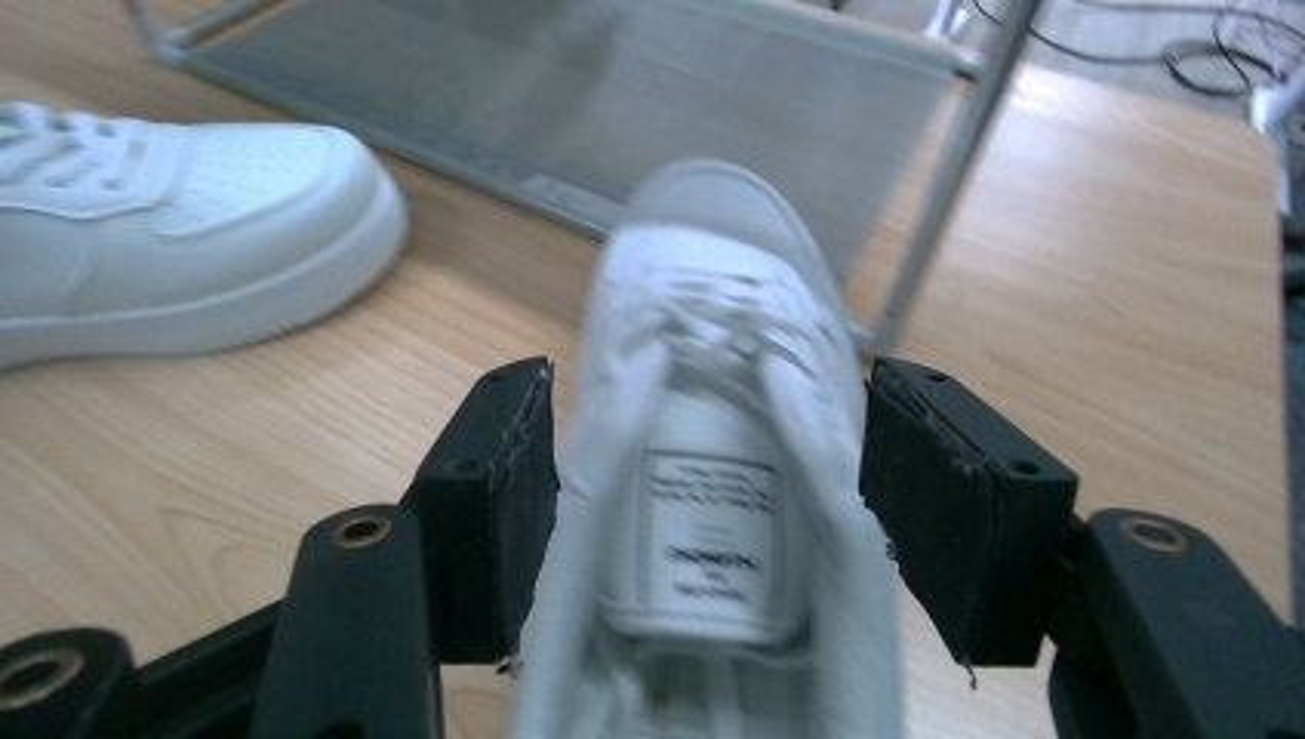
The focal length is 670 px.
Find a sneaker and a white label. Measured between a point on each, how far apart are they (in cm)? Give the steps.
Sneaker: pixel (198, 235), depth ≈ 25.5 cm
White label: pixel (709, 531), depth ≈ 17.0 cm
Offset in the image plane ≈ 21.0 cm
Depth offset = 25.5 − 17.0 = 8.5 cm
Total distance = √(offset in the image plane² + depth offset²) = √(21.0² + 8.5²) = 22.7 cm
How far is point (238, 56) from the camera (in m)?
0.42
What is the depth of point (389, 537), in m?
0.07
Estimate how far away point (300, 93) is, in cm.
40.0
